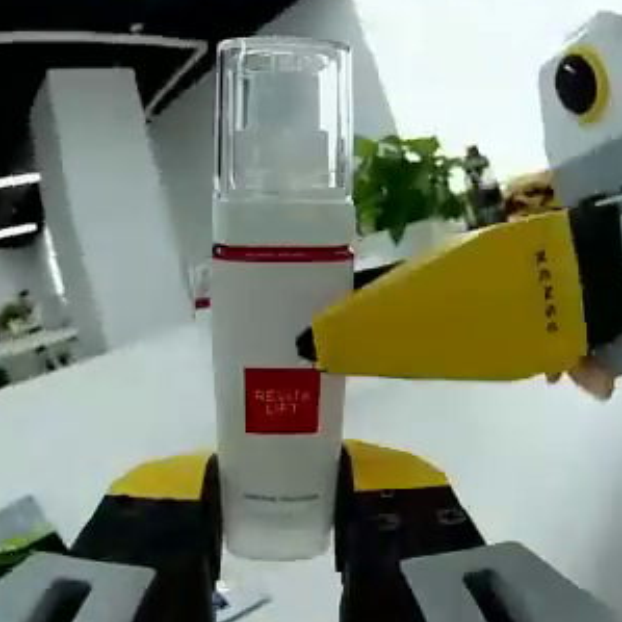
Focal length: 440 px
**Estimate the red square label's real width, not how big it looks in the image.**
0.6 in

**Depth comparison between the red square label and the potted plant at pixel (408,206): which is farther?**
The potted plant

**Calculate the distance from the red square label at pixel (279,394) to the potted plant at pixel (408,206).**
36.1 in

